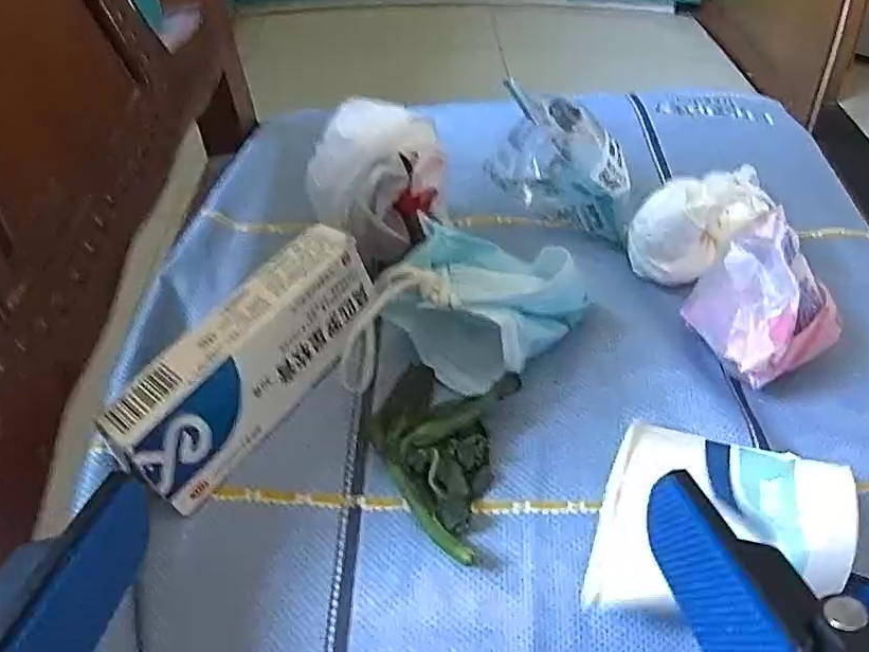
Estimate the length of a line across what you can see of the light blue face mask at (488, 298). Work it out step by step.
Actual size: about 6.5 cm
Opposite edges: (428, 228), (536, 355)
Size in the image = sqrt((536 - 428)^2 + (355 - 228)^2) = 167 px
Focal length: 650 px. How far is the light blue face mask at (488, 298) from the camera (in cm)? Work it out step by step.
Depth = focal length * actual size / size in the image = 650 * 6.5 / 167 = 25.3 cm
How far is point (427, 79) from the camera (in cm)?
130.2
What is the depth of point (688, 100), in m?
0.406
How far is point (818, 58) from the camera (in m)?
1.012
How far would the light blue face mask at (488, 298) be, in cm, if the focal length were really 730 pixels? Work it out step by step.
Depth = focal length * actual size / size in the image = 730 * 6.5 / 167 = 28.4 cm
